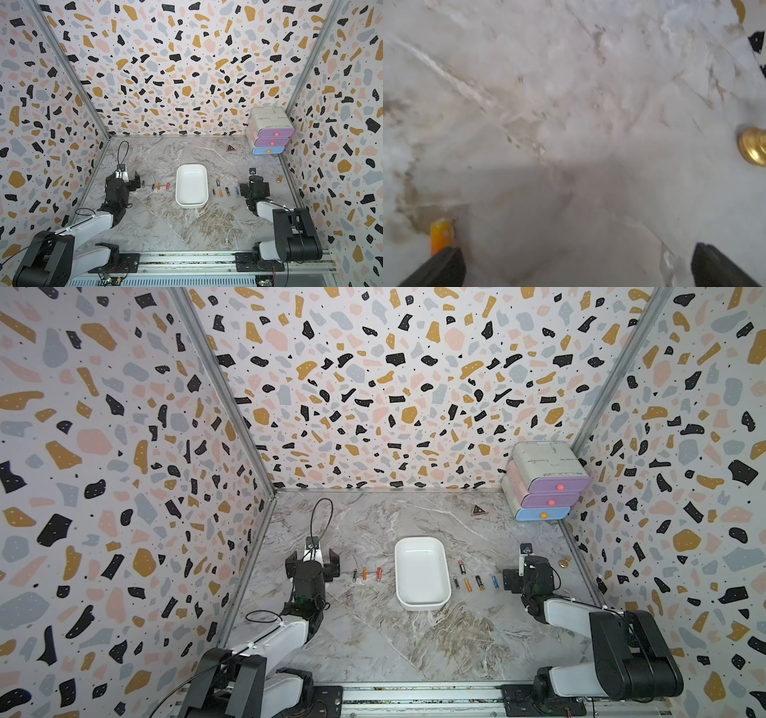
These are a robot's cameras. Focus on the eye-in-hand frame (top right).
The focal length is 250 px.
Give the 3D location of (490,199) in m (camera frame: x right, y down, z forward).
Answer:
(-0.044, 0.026, 0.135)

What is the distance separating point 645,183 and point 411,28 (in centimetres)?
17.2

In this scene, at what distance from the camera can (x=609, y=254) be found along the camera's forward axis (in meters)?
0.14

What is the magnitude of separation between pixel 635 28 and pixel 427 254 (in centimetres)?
19.8

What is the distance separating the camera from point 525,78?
16.1cm

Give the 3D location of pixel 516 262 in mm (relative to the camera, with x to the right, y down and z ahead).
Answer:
(-29, 54, 130)

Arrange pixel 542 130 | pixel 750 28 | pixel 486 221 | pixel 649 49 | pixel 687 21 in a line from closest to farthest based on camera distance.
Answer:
pixel 486 221, pixel 542 130, pixel 649 49, pixel 687 21, pixel 750 28

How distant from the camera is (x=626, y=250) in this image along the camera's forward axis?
146 millimetres

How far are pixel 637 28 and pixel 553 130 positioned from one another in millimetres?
116

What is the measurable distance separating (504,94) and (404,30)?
0.07 meters

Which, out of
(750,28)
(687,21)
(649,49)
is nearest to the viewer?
(649,49)

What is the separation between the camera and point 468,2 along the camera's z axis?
0.544 feet

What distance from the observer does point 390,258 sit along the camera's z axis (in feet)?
0.39

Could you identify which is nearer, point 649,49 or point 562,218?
point 562,218

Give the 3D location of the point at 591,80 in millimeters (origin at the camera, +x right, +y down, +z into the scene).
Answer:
(12, -43, 174)

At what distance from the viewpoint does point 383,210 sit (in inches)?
4.80

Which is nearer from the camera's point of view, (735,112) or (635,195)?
(635,195)

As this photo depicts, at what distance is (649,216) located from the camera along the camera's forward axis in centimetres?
15.6

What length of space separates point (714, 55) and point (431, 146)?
0.23 metres

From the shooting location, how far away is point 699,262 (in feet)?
0.32

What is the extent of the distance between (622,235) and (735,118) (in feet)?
0.44

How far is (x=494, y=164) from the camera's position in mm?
141

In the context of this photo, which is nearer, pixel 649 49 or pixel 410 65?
pixel 410 65
